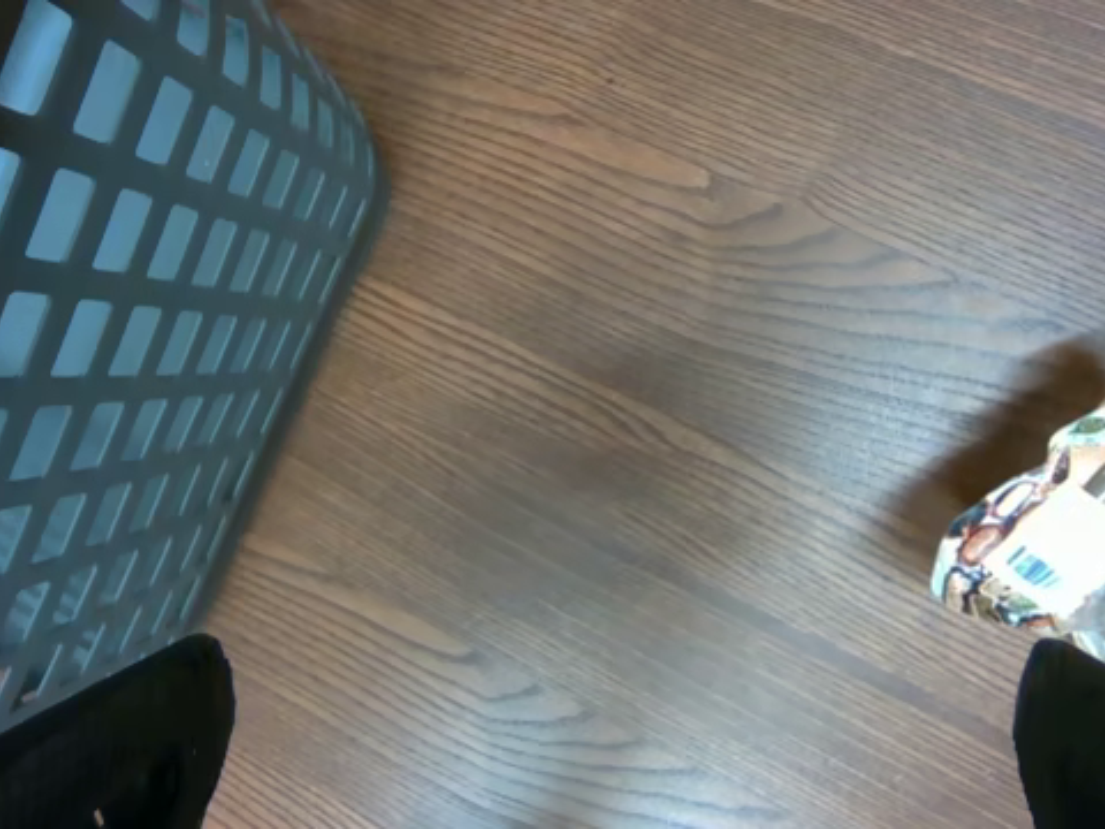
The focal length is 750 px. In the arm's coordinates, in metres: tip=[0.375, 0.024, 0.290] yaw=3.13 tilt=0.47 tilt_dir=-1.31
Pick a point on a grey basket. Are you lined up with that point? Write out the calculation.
Grey basket: at (134, 187)
Spot straight below the gripper: (690, 479)
Offset right in the picture: about -0.172 m
Offset up in the picture: about 0.104 m
Picture right, in the arm's axes = (cos(yaw), sin(yaw)) = (cos(3.13), sin(3.13)) = (-1.000, 0.012)
Picture up, in the arm's axes = (-sin(yaw), cos(yaw)) = (-0.012, -1.000)
Move = offset right * picture right + offset up * picture up = -0.172 * (-1.000, 0.012) + 0.104 * (-0.012, -1.000) = (0.171, -0.106) m
New position = tip + move = (0.375, 0.024) + (0.171, -0.106) = (0.546, -0.082) m
Length of the move = sqrt(0.171^2 + (-0.106)^2) = 0.201 m
Lined up (within 0.02 m)? 0.201 >= 0.02, so no
